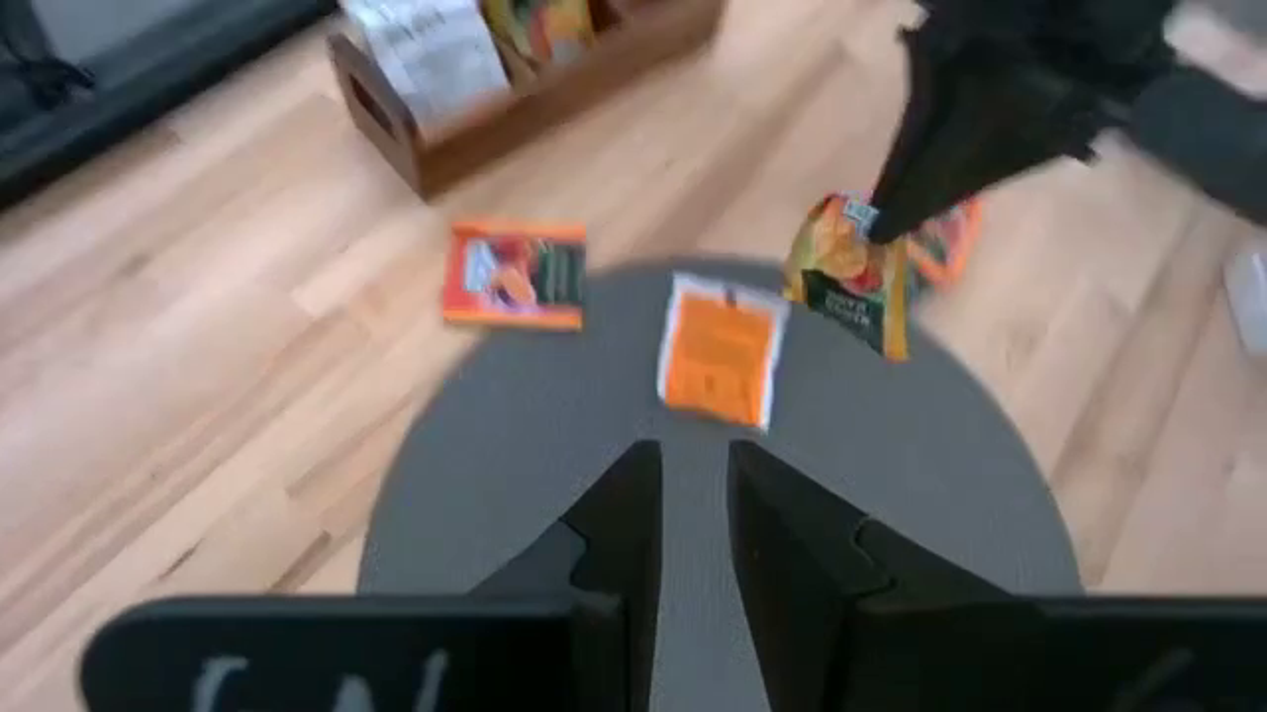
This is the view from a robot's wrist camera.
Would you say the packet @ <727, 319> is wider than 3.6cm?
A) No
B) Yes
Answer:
B
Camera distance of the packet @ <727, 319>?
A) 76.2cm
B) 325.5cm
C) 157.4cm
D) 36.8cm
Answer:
D
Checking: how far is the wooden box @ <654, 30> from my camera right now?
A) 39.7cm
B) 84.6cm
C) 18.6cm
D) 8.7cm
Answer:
A
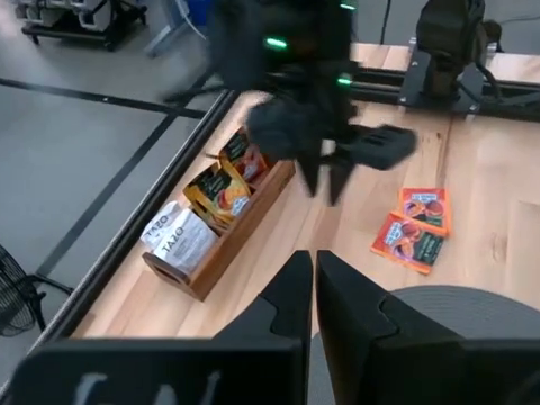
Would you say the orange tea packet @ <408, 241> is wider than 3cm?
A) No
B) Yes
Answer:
B
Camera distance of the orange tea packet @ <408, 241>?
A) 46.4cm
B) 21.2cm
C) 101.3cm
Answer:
A
